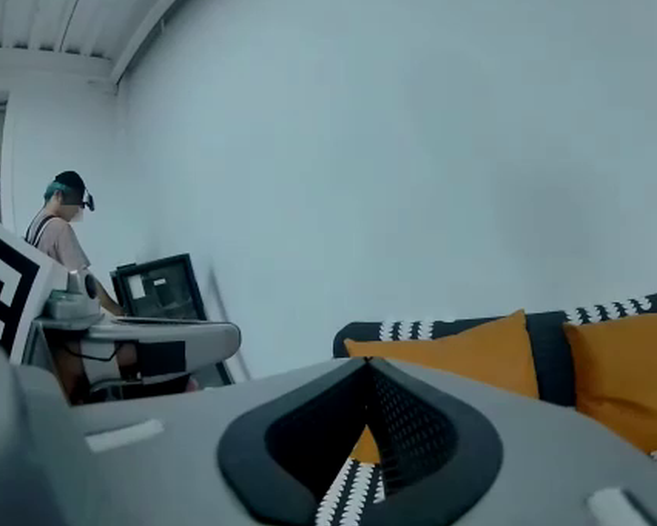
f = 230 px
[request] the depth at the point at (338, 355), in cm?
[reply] The point at (338, 355) sits about 84.3 centimeters away.
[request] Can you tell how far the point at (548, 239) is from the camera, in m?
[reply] Somewhere near 0.483 meters.
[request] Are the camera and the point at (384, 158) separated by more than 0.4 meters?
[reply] yep
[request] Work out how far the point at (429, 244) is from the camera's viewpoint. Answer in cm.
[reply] It's roughly 67.1 centimeters from the lens.
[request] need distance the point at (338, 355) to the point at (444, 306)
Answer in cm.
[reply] Around 42.6 centimeters.
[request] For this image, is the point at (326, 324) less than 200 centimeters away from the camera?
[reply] yep
